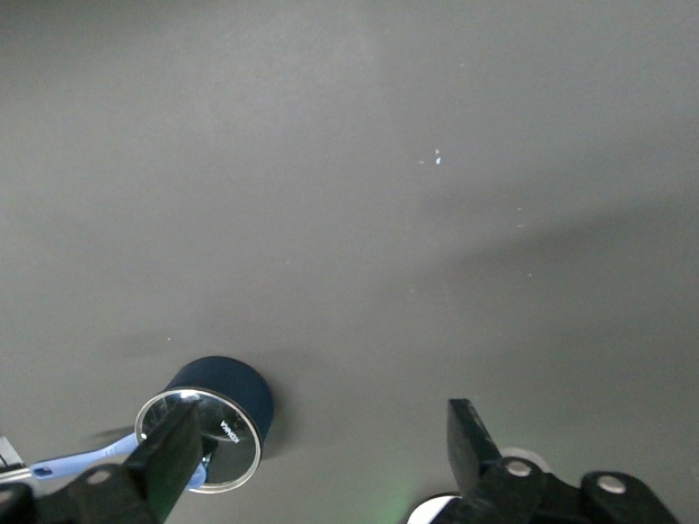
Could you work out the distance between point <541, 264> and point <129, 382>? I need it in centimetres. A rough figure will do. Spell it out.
sixty-one centimetres
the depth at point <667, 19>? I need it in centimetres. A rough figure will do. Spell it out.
forty-four centimetres
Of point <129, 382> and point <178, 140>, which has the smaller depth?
point <178, 140>
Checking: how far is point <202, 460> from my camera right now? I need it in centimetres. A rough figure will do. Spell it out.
fifty-six centimetres
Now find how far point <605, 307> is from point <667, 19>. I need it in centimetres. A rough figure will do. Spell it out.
thirty-two centimetres
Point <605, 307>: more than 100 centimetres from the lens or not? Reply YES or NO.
NO
